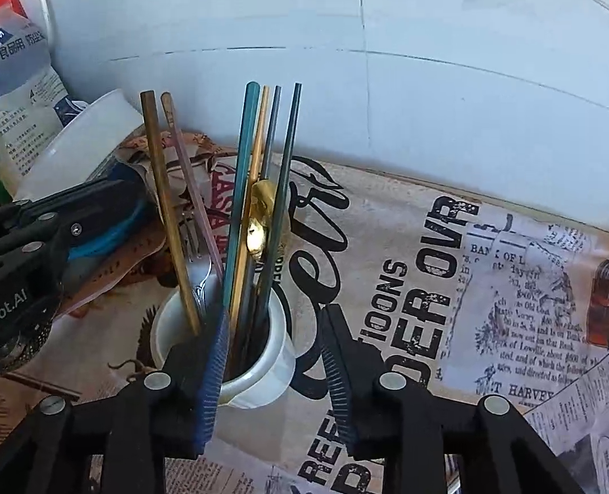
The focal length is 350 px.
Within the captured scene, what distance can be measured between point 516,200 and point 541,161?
0.052 m

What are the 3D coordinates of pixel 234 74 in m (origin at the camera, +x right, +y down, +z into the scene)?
(-0.063, -0.163, 0.297)

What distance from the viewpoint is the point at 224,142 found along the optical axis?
38.1 cm

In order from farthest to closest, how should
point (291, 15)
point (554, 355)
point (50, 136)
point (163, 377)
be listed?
point (50, 136) → point (554, 355) → point (291, 15) → point (163, 377)

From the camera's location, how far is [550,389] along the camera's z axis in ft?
0.777

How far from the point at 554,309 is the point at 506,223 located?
10.6 cm

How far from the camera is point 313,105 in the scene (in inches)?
11.81

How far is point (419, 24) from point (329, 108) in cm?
11.7

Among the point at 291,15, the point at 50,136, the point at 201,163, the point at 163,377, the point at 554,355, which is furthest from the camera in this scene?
the point at 201,163

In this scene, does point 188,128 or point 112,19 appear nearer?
point 112,19

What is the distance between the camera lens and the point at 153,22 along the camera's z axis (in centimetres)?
26.6

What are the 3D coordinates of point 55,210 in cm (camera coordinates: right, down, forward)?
(-9.8, -1.3, 11.3)

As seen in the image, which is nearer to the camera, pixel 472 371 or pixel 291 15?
pixel 291 15

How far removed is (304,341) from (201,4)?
1.012 ft

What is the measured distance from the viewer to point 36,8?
0.849 feet

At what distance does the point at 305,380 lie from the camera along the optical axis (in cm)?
28.0

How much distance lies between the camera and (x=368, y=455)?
0.069 metres

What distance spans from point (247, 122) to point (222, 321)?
12.0 centimetres

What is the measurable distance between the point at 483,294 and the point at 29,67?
1.718 ft

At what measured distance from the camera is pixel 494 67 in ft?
0.667

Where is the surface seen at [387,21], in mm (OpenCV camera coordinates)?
(64, -159, 209)

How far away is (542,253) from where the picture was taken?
1.006 feet

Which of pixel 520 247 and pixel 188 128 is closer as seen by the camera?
pixel 520 247
